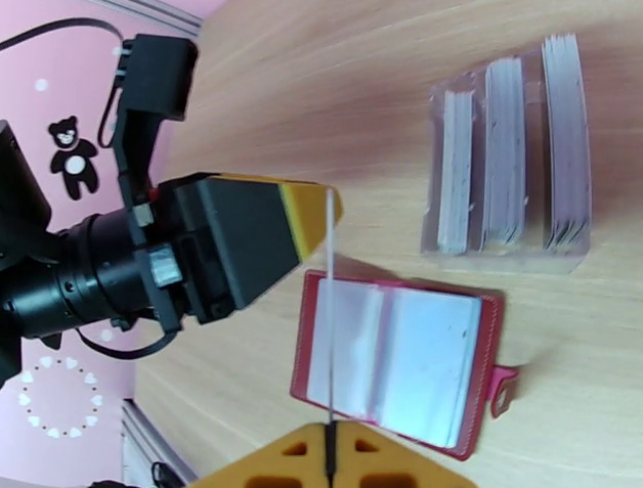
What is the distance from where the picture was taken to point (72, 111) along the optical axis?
0.619 meters

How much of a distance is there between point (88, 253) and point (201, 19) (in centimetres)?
68.1

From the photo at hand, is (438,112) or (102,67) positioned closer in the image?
(438,112)

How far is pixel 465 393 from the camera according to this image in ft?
0.775

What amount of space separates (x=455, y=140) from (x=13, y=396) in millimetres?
782

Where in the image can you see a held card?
(329, 315)

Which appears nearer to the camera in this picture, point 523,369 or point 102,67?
point 523,369

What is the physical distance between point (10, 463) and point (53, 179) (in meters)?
0.544

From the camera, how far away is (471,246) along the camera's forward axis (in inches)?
7.99

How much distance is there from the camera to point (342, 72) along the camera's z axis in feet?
1.234

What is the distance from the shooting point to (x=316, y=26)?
1.378 feet

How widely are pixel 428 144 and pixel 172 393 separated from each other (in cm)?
47.0

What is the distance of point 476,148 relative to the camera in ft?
0.676

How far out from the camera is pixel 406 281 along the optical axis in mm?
292

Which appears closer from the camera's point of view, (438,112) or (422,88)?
(438,112)

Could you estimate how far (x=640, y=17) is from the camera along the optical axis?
175mm

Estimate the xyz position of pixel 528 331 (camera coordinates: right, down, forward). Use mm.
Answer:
(118, 51, 221)

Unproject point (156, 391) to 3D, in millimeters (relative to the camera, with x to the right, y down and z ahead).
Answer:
(-251, 225, 591)
